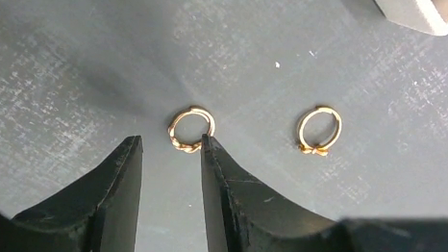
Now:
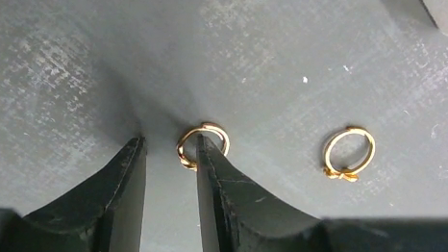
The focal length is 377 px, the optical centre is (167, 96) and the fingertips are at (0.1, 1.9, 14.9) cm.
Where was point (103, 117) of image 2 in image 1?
[101, 105]
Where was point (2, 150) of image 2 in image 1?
[9, 139]
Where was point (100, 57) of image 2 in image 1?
[98, 49]
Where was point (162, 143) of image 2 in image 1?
[155, 127]
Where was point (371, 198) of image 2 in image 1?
[342, 173]
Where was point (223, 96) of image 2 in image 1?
[207, 82]
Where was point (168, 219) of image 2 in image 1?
[162, 201]
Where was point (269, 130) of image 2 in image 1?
[249, 111]
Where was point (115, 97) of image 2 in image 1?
[112, 86]
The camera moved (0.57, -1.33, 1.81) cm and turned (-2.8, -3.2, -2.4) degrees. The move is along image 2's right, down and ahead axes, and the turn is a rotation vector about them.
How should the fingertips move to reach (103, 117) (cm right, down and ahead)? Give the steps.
Same point in image 1: (101, 105)
Lens distortion: small
Without the rotation = (101, 105) rotated by (2.8, 3.2, 2.4) degrees = (123, 84)
Parallax in y = 84 − 117 = -33 px
Pixels from centre = 84 − 96 = -12 px
Depth = (focal length × move down − pixels from centre × move ahead) / parallax = (377 × (-1.33) − (-12) × 1.81) / (-33) = (-501.41 − (-21.72)) / (-33) = -479.69 / (-33) = 14.5 cm
Right of the camera = (x − centre x) × depth / focal length = (103 − 167) × 14.5 / 377 = -2.5 cm
Down from the camera = (y − centre y) × depth / focal length = (117 − 96) × 14.5 / 377 = 0.8 cm
From the fingertips = (right, down, depth) − fingertips = (-2.5, 0.8, 14.5) − (0.1, 1.9, 14.9) = (-2.6, -1.1, -0.4) cm
Between the fingers? maybe
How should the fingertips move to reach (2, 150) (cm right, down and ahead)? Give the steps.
Same point in image 1: (9, 139)
Lens distortion: small
Without the rotation = (9, 139) rotated by (2.8, 3.2, 2.4) degrees = (33, 114)
Parallax in y = 114 − 150 = -36 px
Pixels from centre = 114 − 96 = 18 px
Depth = (focal length × move down − pixels from centre × move ahead) / parallax = (377 × (-1.33) − 18 × 1.81) / (-36) = (-501.41 − 32.58) / (-36) = -533.99 / (-36) = 14.8 cm
Right of the camera = (x − centre x) × depth / focal length = (2 − 167) × 14.8 / 377 = -6.5 cm
Down from the camera = (y − centre y) × depth / focal length = (150 − 96) × 14.8 / 377 = 2.1 cm
From the fingertips = (right, down, depth) − fingertips = (-6.5, 2.1, 14.8) − (0.1, 1.9, 14.9) = (-6.6, 0.2, -0.1) cm
Between the fingers? no
